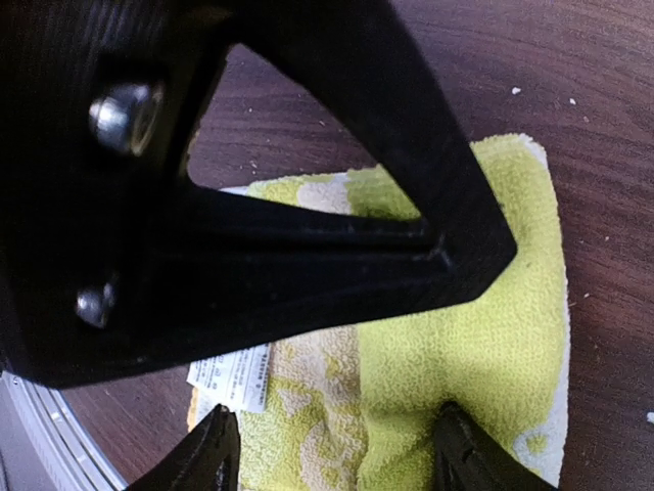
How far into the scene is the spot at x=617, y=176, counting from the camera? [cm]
8.7 centimetres.
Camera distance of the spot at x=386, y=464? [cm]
8.4 centimetres.
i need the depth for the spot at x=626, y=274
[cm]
8.2 centimetres.
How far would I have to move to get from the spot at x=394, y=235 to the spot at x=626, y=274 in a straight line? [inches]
3.5 inches.
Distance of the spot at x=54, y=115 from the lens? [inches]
0.7 inches.
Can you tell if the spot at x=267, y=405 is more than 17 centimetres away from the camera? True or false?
False.
